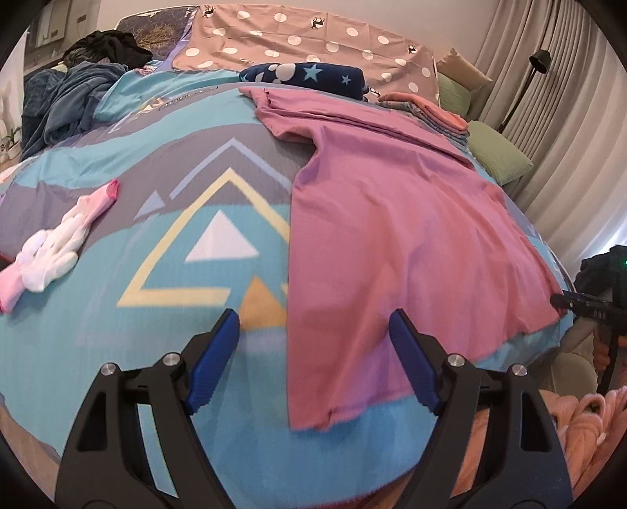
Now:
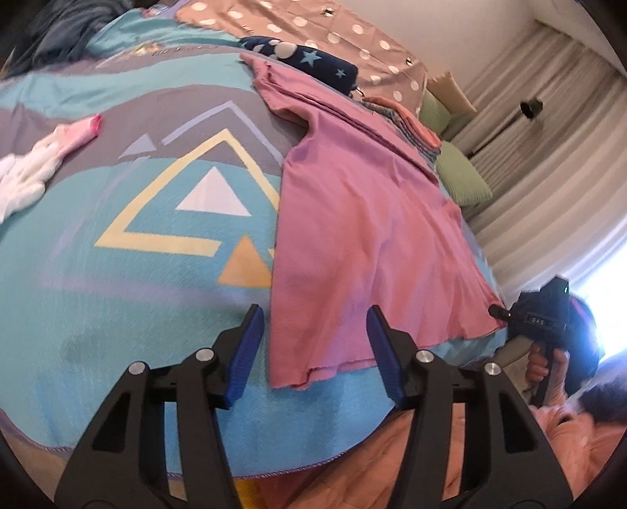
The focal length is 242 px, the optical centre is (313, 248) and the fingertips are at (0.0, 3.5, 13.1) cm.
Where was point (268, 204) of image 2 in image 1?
[277, 238]
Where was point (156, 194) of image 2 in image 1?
[167, 249]
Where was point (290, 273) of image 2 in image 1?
[307, 306]
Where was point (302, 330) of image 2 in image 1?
[324, 367]
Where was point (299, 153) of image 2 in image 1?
[307, 174]
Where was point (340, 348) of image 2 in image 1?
[369, 380]
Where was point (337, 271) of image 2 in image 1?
[362, 295]
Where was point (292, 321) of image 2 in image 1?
[312, 359]
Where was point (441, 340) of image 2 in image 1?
[499, 342]
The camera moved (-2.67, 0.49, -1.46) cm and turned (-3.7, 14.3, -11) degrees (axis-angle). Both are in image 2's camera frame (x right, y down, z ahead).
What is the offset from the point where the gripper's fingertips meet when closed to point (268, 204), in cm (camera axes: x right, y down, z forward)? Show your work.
Match in image 1: (277, 238)
Lens distortion: small
With the camera's turn undone = (277, 238) rotated by (3.7, -14.3, 11) degrees = (216, 208)
Shift in x = 216 - 268 = -52 px
Pixels from centre = 216 - 313 = -97 px
Depth = (focal length * move right - pixels from centre * move ahead) / shift = (242 * (-2.67) - (-97) * (-1.46)) / (-52) = (-646.14 - 141.62) / (-52) = -787.76 / (-52) = 15.1 cm
Right of the camera = (x - centre x) * depth / focal length = (268 - 313) * 15.1 / 242 = -2.8 cm
Down from the camera = (y - centre y) * depth / focal length = (204 - 248) * 15.1 / 242 = -2.7 cm
Offset = (right, down, depth) - fingertips = (-2.8, -2.7, 15.1) - (0.0, 3.5, 13.1) = (-2.8, -6.2, 2.0) cm
Between the fingers? no
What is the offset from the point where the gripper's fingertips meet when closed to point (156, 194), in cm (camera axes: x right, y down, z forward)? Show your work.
Match in image 1: (167, 249)
Lens distortion: large, but it mostly cancels out here
With the camera's turn undone = (167, 249) rotated by (3.7, -14.3, 11) degrees = (72, 191)
Shift in x = 72 - 156 = -84 px
Pixels from centre = 72 - 313 = -241 px
Depth = (focal length * move right - pixels from centre * move ahead) / shift = (242 * (-2.67) - (-241) * (-1.46)) / (-84) = (-646.14 - 351.86) / (-84) = -998 / (-84) = 11.9 cm
Right of the camera ≈ -9.3 cm
Down from the camera ≈ -3.2 cm
Offset = (right, down, depth) - fingertips = (-9.3, -3.2, 11.9) - (0.0, 3.5, 13.1) = (-9.3, -6.7, -1.2) cm
Between the fingers? no
